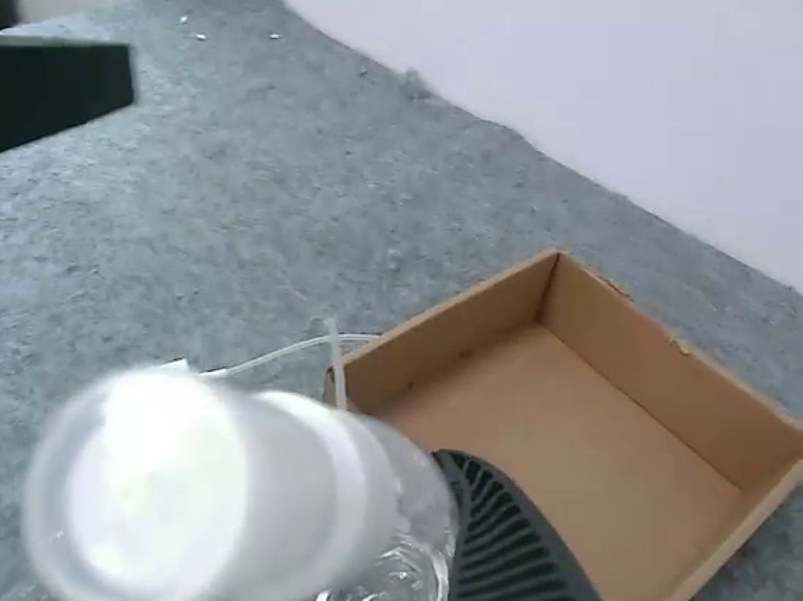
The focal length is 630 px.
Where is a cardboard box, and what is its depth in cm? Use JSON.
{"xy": [460, 341], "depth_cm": 33.9}
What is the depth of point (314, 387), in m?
0.328
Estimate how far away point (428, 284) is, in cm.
39.1
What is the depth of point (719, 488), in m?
0.312
